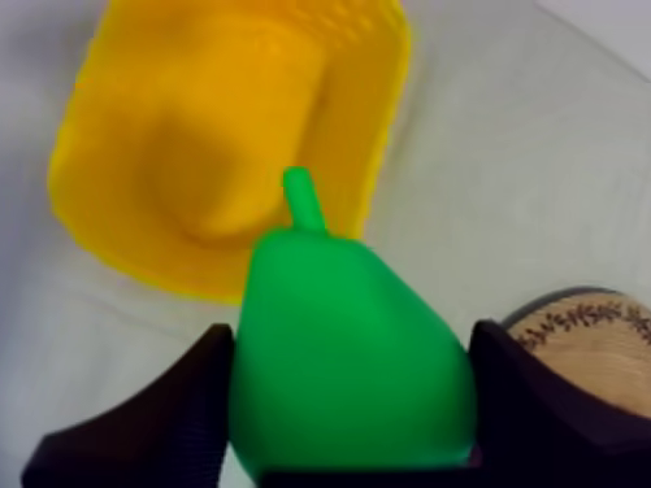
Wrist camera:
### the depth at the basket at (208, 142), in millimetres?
That's 381 millimetres.

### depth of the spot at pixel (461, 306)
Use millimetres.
About 419 millimetres.

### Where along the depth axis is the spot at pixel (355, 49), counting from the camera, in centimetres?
That's 34 centimetres.

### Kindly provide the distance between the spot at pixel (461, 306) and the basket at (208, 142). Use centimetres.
Close to 25 centimetres.

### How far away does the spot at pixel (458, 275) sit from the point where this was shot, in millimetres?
It's about 417 millimetres away.

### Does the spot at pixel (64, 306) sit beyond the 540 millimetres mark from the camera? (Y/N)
N

